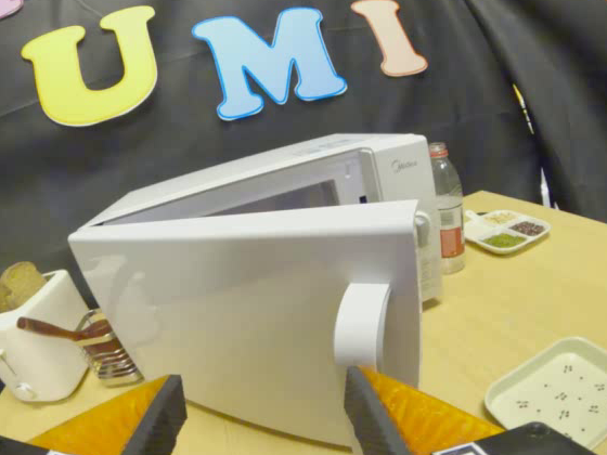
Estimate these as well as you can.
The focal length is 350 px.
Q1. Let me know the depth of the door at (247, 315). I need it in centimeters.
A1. 23.0 centimeters

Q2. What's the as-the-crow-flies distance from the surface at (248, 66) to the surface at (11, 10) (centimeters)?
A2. 76.1 centimeters

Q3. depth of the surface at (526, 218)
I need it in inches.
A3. 26.2 inches

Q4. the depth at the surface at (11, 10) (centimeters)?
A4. 50.8 centimeters

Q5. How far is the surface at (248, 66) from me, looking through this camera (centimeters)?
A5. 81.2 centimeters

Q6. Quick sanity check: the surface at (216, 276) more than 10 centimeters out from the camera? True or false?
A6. true

